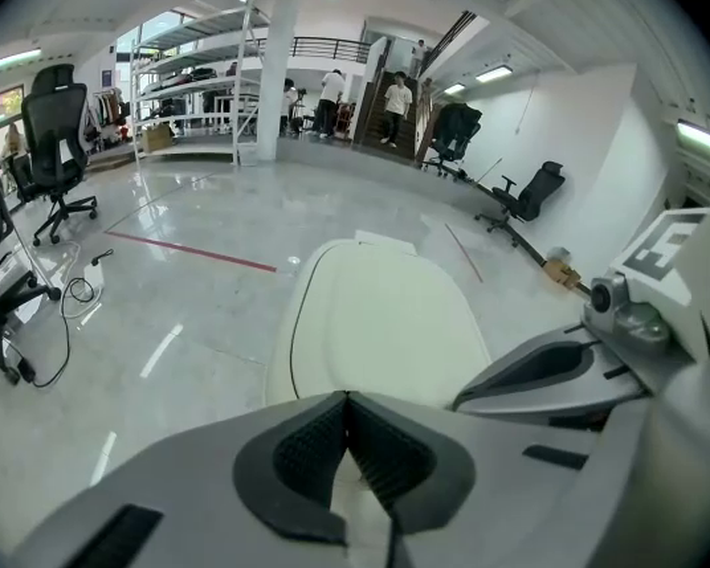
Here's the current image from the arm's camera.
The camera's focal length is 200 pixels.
**Question:** Locate the floor and estimate the distance from the camera (metres).
**Answer:** x=184, y=306, 0.5 m

